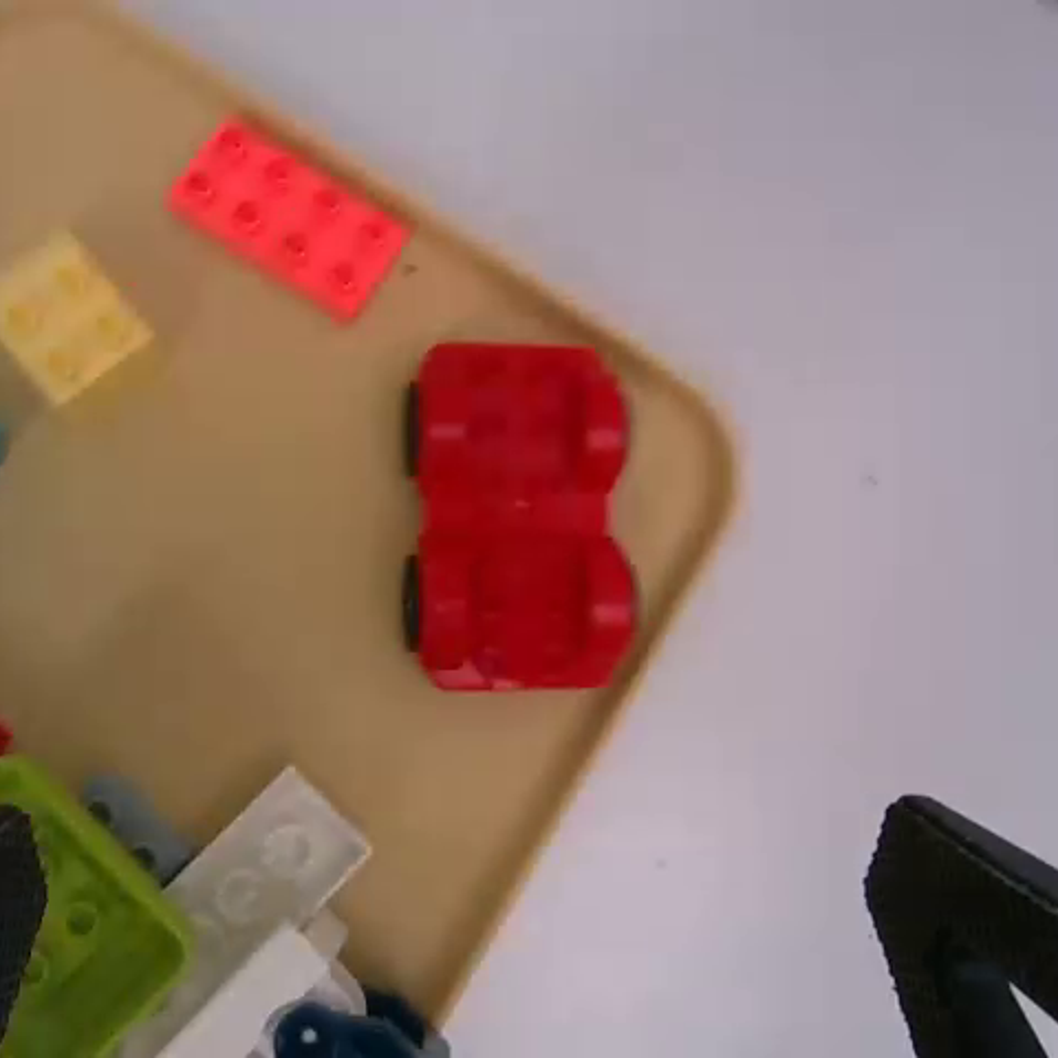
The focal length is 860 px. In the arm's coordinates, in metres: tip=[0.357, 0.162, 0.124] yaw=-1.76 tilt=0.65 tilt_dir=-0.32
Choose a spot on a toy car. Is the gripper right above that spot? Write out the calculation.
Toy car: at (516, 578)
Going straight down, the gripper lands at: (406, 761)
Gap right in the image ~ 0.028 m
Gap up in the image ~ 0.049 m
Image right, in the arm's axes = (cos(yaw), sin(yaw)) = (cos(-1.76), sin(-1.76)) = (-0.188, -0.982)
Image up, in the arm's axes = (-sin(yaw), cos(yaw)) = (0.982, -0.188)
Move = gap right * image right + gap up * image up = 0.028 * (-0.188, -0.982) + 0.049 * (0.982, -0.188) = (0.043, -0.037) m
Target = tip + move = (0.357, 0.162) + (0.043, -0.037) = (0.400, 0.125) m
Distance to move = sqrt(0.043**2 + (-0.037)**2) = 0.057 m
Lined up (within 0.02 m)? 0.057 >= 0.02, so no
